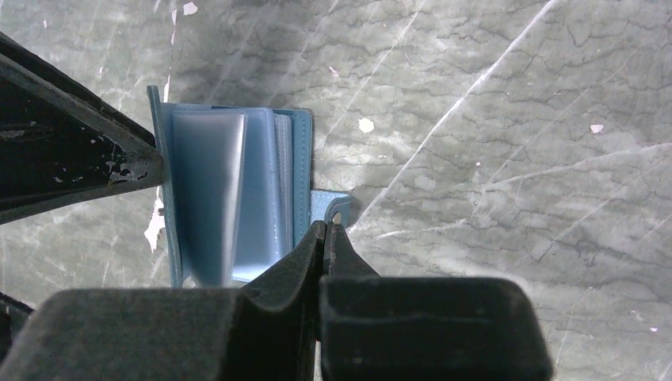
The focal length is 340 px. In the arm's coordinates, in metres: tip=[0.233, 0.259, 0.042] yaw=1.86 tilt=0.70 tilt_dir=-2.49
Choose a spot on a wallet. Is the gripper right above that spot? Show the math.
Wallet: pixel (243, 206)
Spot straight below the gripper: (349, 211)
Offset right in the picture ≈ -0.050 m
Offset up in the picture ≈ 0.003 m
Picture right, in the arm's axes = (cos(yaw), sin(yaw)) = (cos(1.86), sin(1.86)) = (-0.285, 0.958)
Picture up, in the arm's axes = (-sin(yaw), cos(yaw)) = (-0.958, -0.285)
Move = offset right × picture right + offset up × picture up = -0.050 × (-0.285, 0.958) + 0.003 × (-0.958, -0.285) = (0.011, -0.049) m
New position = tip + move = (0.233, 0.259) + (0.011, -0.049) = (0.244, 0.210) m
Distance to move = √(0.011² + (-0.049)²) = 0.050 m
Lined up (within 0.02 m)? 0.050 ≥ 0.02, so no
